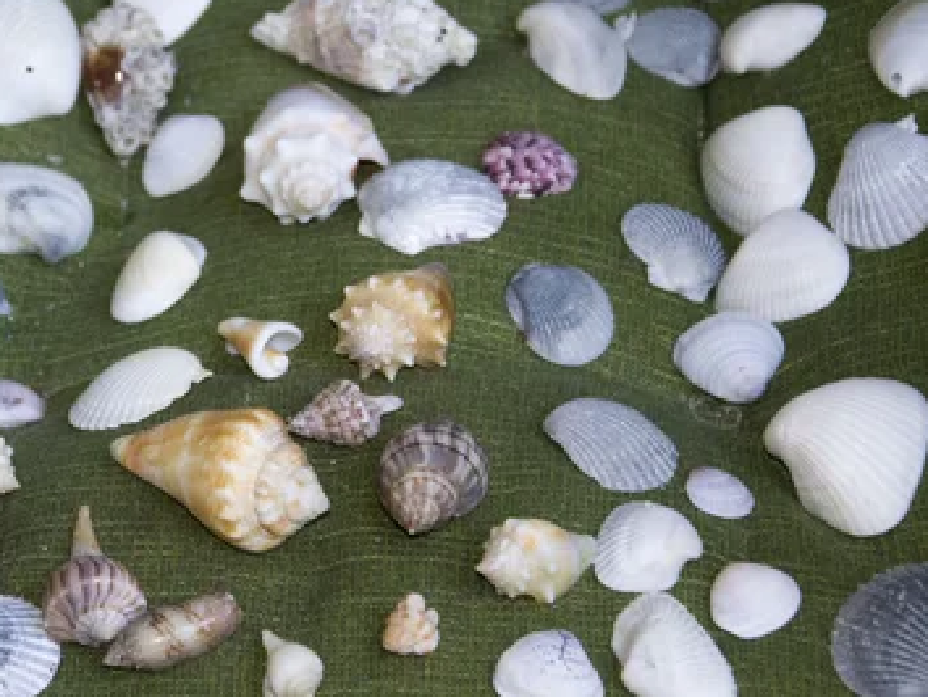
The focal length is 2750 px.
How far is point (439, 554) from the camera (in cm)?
72.0
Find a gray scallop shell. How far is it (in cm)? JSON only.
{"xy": [431, 205], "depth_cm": 79.2}
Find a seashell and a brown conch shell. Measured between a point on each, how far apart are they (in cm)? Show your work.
Seashell: at (370, 35), depth: about 82.5 cm
Brown conch shell: at (229, 472), depth: about 71.8 cm
Gap in the image plane: about 12.7 cm
Depth gap = 82.5 - 71.8 = 10.7 cm
Total distance = sqrt(gap in the image plane^2 + depth gap^2) = sqrt(12.7^2 + 10.7^2) = 16.6 cm
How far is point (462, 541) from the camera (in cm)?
72.3
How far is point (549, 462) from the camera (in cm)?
73.8
